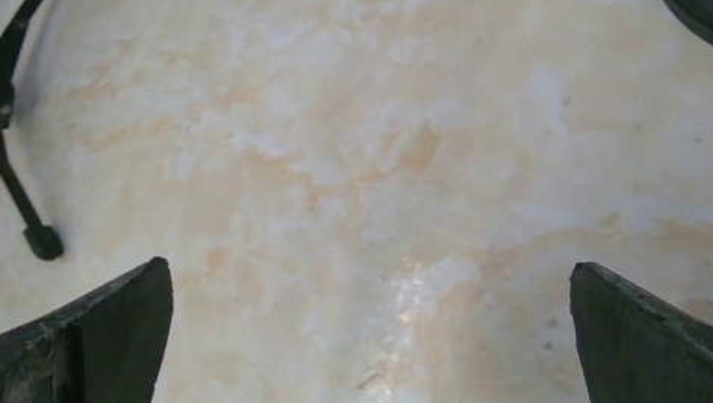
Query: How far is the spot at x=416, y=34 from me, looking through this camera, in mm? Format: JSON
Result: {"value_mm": 267}
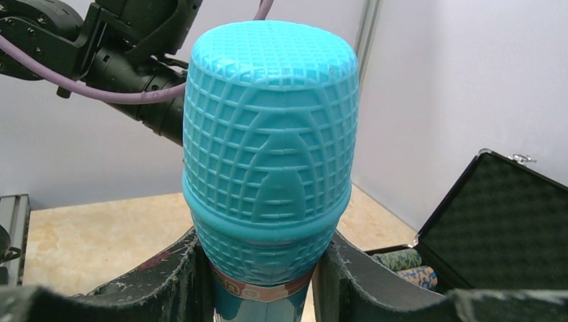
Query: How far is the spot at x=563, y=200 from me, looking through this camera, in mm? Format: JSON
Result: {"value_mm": 498}
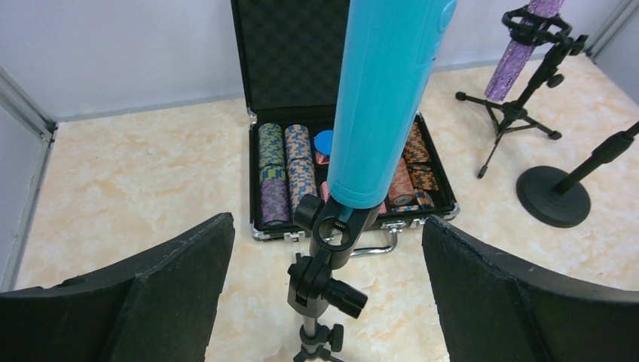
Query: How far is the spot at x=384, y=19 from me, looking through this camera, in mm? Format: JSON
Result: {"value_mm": 98}
